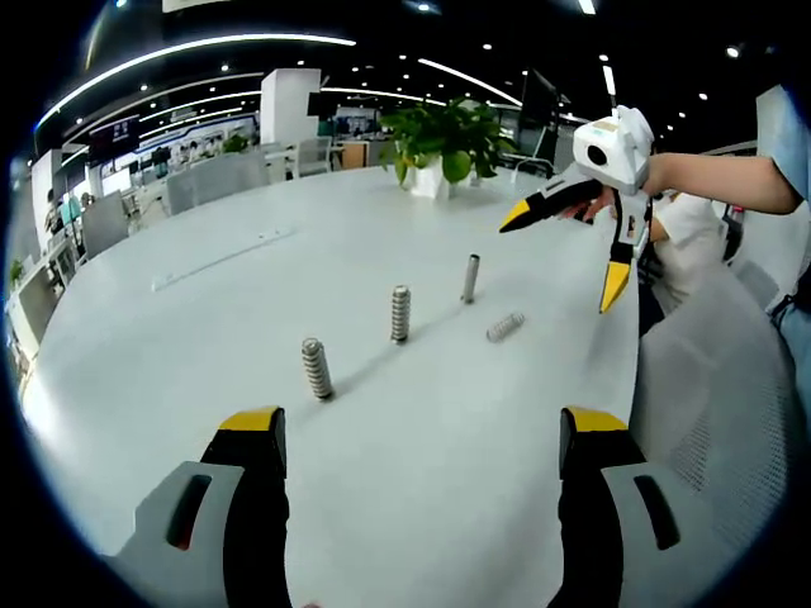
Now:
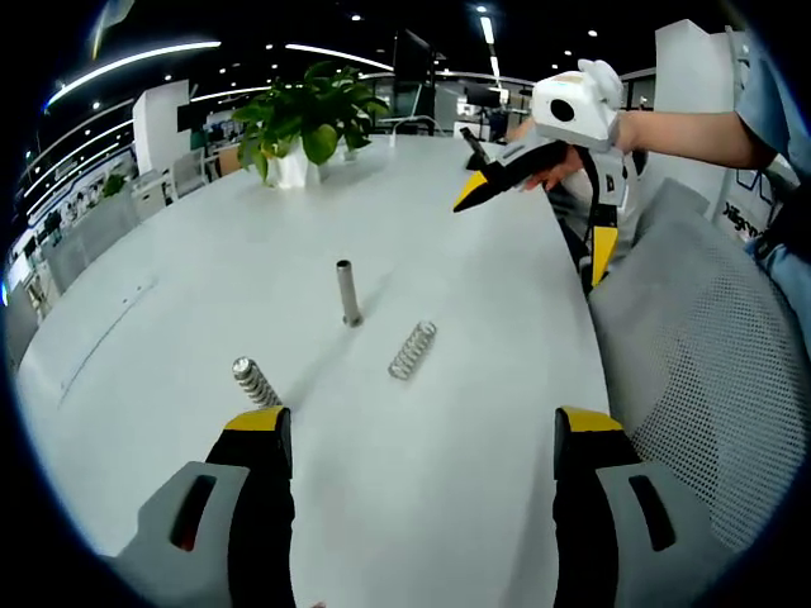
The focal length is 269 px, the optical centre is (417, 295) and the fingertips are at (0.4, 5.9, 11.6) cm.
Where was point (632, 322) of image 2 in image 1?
[670, 368]
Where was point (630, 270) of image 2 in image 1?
[675, 320]
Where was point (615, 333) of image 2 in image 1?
[655, 372]
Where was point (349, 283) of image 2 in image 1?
[474, 272]
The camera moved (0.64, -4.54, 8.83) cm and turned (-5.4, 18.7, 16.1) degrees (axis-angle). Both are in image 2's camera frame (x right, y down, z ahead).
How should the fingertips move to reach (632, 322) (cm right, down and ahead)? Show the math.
Same point in image 1: (670, 368)
Lens distortion: too large to triangulate
Depth ~ 18.7 cm
Right of the camera ~ 19.8 cm
Down from the camera ~ 2.5 cm
Offset = (right, down, depth) - fingertips = (19.8, 2.5, 18.7) - (0.4, 5.9, 11.6) = (19.4, -3.4, 7.1) cm
If I closed now, would that point be between the fingertips? no
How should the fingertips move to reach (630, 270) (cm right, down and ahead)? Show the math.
Same point in image 1: (675, 320)
Lens distortion: too large to triangulate
Depth ~ 21.0 cm
Right of the camera ~ 21.7 cm
Down from the camera ~ -2.5 cm
Offset = (right, down, depth) - fingertips = (21.7, -2.5, 21.0) - (0.4, 5.9, 11.6) = (21.3, -8.4, 9.4) cm
If I closed now, would that point be between the fingertips? no
